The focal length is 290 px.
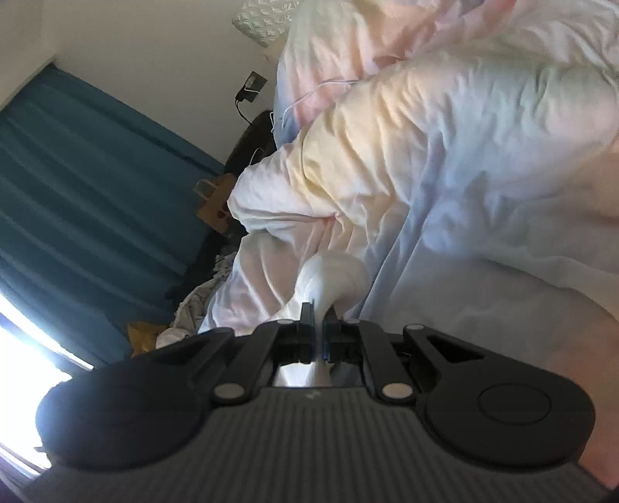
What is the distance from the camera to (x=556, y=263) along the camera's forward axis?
128mm

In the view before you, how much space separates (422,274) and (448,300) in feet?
0.13

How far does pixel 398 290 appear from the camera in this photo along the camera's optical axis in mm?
242

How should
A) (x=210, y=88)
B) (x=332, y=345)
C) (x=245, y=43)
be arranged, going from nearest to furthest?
(x=332, y=345) → (x=245, y=43) → (x=210, y=88)

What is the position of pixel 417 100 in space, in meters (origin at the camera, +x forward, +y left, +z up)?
(0.225, -0.094, 0.129)

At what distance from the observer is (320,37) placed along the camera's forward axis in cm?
42.2

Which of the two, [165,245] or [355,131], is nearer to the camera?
[355,131]

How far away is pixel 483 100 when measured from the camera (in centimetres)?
17.7

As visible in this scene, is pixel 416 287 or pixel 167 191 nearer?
pixel 416 287

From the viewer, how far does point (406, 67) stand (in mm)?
227

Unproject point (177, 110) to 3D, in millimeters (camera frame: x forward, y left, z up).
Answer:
(1551, 863, 848)

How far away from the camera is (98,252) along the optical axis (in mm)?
1268

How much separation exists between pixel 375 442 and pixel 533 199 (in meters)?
0.20

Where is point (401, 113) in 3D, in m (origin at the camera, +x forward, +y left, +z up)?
(0.246, -0.084, 0.124)

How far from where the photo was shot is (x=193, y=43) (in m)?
1.11

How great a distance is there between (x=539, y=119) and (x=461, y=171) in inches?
3.58

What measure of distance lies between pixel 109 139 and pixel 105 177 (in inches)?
11.46

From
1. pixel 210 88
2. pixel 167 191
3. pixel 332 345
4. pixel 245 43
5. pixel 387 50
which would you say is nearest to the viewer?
pixel 332 345

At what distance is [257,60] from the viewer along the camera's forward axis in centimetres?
116.9

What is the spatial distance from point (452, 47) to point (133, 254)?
1659mm

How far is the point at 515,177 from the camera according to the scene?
17.7 cm

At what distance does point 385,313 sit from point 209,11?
143.2 cm
